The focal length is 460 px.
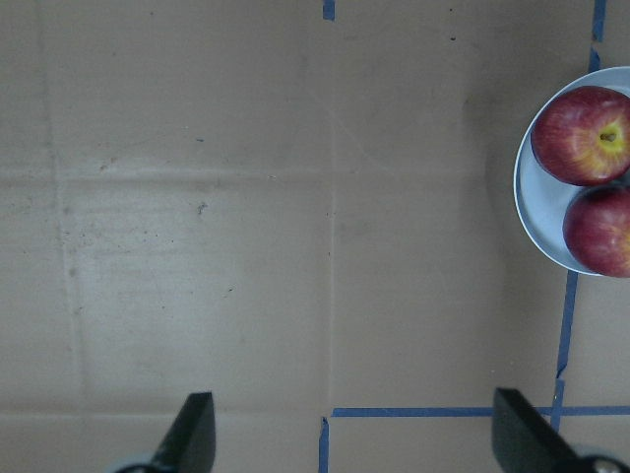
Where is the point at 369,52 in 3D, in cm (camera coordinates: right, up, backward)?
(4.6, 16.0, -39.5)

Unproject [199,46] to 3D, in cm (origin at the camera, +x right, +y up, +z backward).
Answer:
(-10.1, 16.4, -39.2)

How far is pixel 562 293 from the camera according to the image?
0.44 metres

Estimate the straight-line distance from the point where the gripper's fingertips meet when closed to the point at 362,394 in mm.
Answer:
314

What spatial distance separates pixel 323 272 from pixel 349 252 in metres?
0.03

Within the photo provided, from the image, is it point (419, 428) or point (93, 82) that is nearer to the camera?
point (93, 82)

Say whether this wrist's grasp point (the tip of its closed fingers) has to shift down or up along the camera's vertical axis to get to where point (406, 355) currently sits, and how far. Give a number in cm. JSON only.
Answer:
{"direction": "down", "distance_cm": 5.7}

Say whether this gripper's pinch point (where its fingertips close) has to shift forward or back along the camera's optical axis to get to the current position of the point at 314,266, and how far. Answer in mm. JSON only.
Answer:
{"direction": "forward", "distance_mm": 270}

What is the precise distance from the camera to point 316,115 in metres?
0.41

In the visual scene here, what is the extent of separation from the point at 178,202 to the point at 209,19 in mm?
160

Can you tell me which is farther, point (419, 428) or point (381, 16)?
point (419, 428)

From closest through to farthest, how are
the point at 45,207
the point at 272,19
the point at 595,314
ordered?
the point at 272,19
the point at 45,207
the point at 595,314

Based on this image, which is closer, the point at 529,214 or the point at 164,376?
the point at 529,214

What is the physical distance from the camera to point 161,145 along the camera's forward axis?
408 millimetres

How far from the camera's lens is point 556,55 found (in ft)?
1.30

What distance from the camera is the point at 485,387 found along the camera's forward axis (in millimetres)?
457

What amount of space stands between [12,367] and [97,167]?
21.8 centimetres

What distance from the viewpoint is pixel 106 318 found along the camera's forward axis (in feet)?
1.43

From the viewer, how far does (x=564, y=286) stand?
0.44 metres

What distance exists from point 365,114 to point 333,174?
60 millimetres

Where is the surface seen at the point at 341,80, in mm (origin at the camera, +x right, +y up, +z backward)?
(22, 138, -399)

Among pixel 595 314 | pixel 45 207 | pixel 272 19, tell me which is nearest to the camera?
pixel 272 19

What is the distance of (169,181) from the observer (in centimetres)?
41.4

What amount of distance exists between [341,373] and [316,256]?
121mm

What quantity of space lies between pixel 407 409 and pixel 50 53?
46.6 centimetres

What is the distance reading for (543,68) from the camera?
0.40m

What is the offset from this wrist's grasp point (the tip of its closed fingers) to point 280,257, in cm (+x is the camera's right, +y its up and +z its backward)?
(-4.6, 3.9, -26.8)
